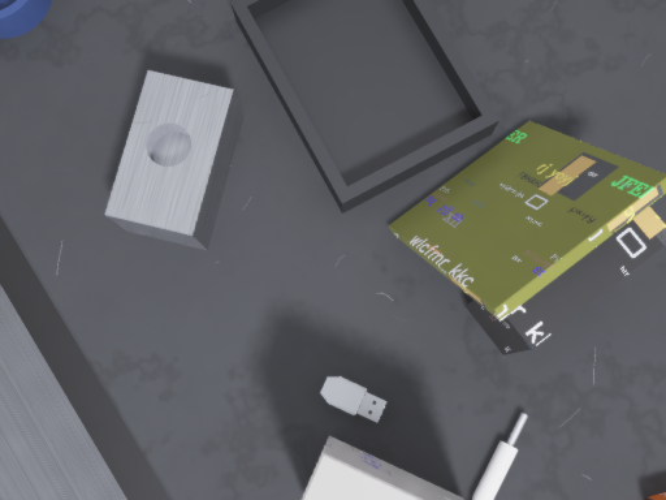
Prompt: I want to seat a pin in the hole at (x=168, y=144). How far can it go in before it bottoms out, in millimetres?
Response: 14 mm

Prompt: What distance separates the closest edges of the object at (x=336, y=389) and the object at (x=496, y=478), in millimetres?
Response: 59 mm

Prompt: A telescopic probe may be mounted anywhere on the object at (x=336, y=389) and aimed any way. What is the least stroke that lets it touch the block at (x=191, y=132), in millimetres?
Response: 94 mm

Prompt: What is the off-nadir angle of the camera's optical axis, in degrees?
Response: 10°

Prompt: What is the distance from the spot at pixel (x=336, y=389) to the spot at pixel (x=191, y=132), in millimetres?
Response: 149 mm

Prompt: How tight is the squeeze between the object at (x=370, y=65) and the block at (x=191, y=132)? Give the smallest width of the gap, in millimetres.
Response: 22 mm

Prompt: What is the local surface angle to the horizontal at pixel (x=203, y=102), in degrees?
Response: 0°

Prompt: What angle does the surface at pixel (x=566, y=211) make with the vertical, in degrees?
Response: 39°

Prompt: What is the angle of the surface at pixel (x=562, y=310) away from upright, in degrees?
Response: 90°

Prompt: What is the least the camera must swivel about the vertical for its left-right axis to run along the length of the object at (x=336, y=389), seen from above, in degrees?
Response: 25°

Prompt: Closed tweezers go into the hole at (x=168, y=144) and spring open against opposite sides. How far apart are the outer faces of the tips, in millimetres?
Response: 23 mm

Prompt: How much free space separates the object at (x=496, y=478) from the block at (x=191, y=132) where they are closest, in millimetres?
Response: 182 mm

